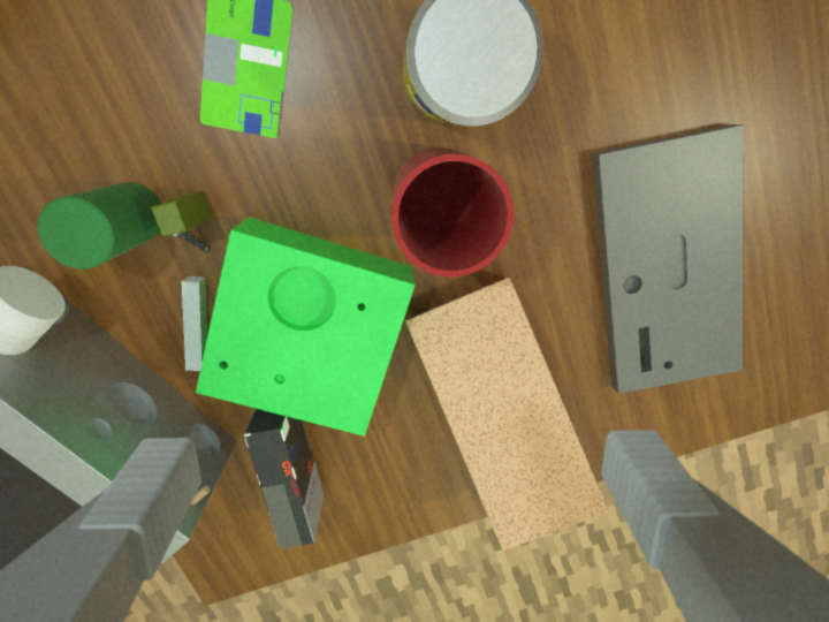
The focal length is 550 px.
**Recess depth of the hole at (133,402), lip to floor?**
7mm

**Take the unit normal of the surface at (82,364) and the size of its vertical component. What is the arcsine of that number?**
0 deg

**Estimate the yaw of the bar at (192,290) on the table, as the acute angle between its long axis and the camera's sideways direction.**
85 deg

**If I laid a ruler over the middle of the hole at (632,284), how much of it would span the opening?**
15mm

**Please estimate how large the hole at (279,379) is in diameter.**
8mm

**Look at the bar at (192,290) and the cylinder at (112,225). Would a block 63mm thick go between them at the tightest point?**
no

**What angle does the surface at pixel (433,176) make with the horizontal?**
0 deg

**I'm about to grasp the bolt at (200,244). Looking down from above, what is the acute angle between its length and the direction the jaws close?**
36 deg

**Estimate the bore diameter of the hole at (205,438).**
28mm

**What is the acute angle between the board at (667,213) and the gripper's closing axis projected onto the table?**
79 deg

